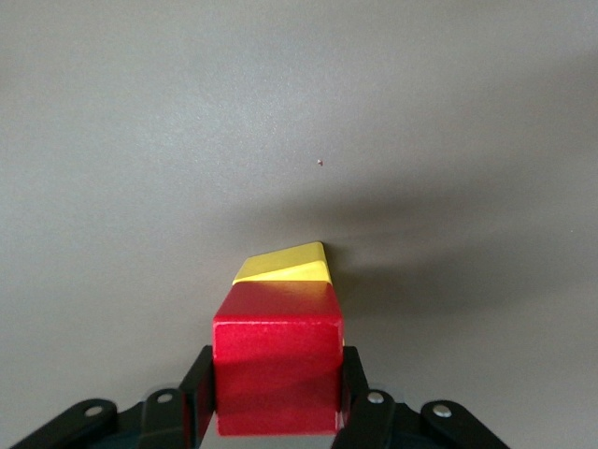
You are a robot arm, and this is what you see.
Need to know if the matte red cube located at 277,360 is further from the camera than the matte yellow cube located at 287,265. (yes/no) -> No
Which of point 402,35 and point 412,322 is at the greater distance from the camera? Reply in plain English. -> Point 412,322 sits farther back.
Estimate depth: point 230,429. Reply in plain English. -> Depth: 5.6 inches.
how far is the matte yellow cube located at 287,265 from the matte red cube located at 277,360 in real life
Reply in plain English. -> About 2.5 inches.
